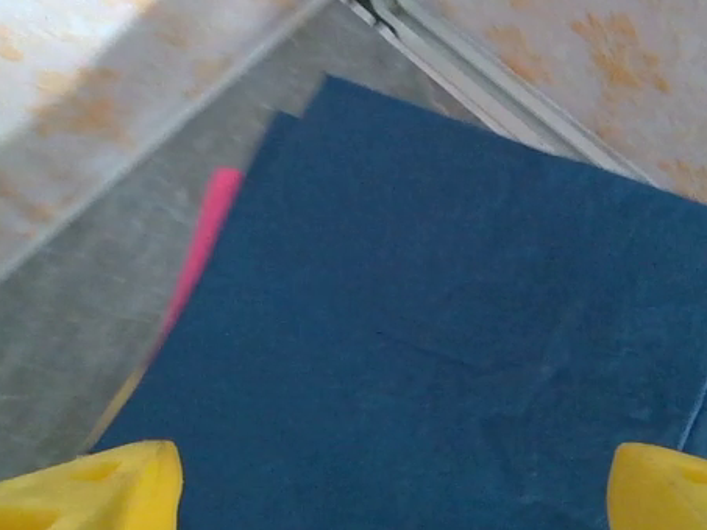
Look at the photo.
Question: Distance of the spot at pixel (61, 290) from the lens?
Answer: Estimated at 15.0 inches.

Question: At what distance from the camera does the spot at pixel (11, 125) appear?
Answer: Estimated at 14.4 inches.

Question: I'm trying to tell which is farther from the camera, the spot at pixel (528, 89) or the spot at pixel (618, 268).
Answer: The spot at pixel (528, 89) is deeper.

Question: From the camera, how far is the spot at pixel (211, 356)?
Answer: Around 10.5 inches.

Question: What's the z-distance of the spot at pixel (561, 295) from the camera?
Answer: I'd estimate 9.1 inches.

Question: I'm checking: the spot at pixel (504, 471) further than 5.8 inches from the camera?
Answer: yep

